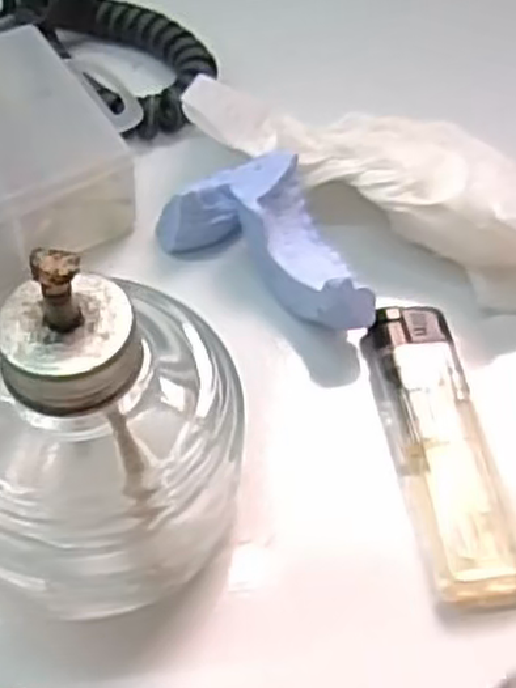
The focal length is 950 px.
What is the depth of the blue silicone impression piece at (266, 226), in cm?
27.9
